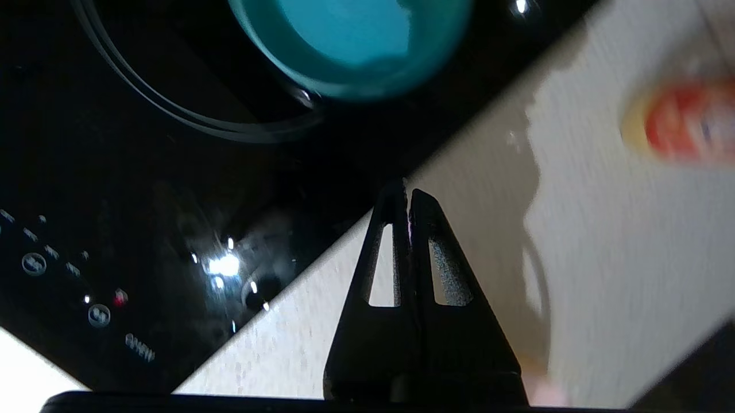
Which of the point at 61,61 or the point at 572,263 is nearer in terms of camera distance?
the point at 61,61

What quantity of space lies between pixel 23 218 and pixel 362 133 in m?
0.207

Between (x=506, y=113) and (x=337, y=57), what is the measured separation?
11.8cm

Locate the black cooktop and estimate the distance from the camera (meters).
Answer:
(114, 171), 0.219 meters

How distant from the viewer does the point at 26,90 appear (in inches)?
8.04

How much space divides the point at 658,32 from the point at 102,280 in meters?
0.404

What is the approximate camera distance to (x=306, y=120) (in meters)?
0.232

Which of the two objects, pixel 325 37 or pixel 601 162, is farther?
pixel 601 162

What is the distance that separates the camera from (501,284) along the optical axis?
0.914 feet

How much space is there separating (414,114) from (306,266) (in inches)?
4.86

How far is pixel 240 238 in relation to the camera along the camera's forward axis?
0.239 meters

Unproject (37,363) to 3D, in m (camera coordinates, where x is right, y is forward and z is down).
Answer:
(-0.209, 0.232, 0.095)

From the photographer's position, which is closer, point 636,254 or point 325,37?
point 325,37

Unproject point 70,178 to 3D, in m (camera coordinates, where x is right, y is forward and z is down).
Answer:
(-0.174, 0.216, -0.020)

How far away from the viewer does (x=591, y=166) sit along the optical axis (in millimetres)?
266

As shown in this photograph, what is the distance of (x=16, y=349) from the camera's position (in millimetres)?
229

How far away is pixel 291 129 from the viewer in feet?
0.759

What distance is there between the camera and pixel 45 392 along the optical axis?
24.0 cm

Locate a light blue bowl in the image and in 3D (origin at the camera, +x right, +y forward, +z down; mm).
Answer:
(350, 39), at (-10, 220, -103)
